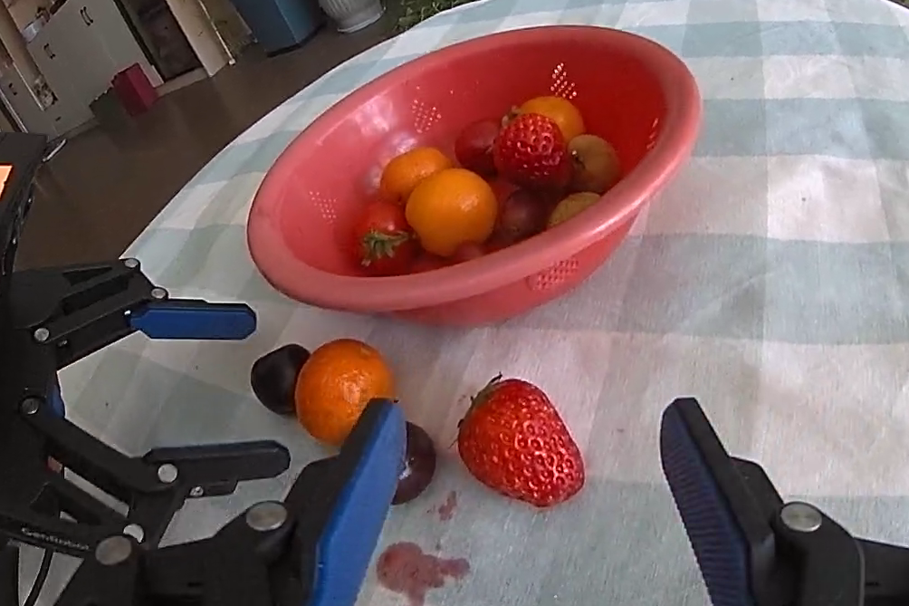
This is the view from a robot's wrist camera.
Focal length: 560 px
> If a scanner swept across the photo starting from its right edge, which would it reach first, the dark plum at x=277, y=365 or the strawberry at x=521, y=442?
the strawberry
> If a reach ended at the dark plum at x=277, y=365 instead of the red juice stain at x=422, y=571, which way must the arm go to fix it, left or right?
right
